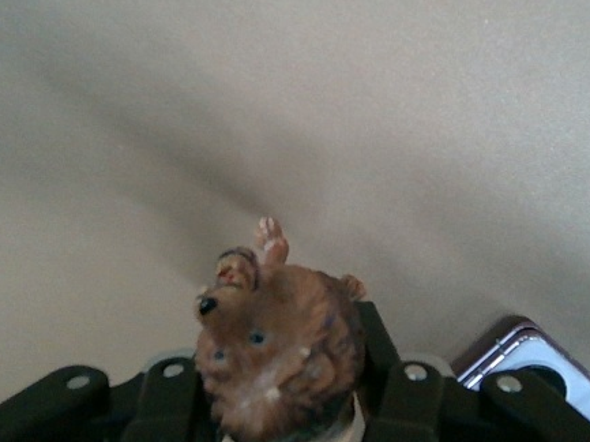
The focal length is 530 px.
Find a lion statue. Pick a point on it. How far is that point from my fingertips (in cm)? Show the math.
Where the fingertips would meet: at (303, 353), depth: about 16.4 cm
Lion statue: at (280, 344), depth: about 10.1 cm
Forward = object depth - fingertip depth = 10.1 - 16.4 = -6.3 cm
Right of the fingertips: about 0.0 cm
Down from the fingertips: about -2.6 cm
Straight-line distance = sqrt(forward^2 + right^2 + down^2) = sqrt((-6.3)^2 + 0.0^2 + (-2.6)^2) = 6.8 cm
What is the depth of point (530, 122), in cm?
22.2
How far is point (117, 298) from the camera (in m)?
0.243
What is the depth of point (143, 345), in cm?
24.9
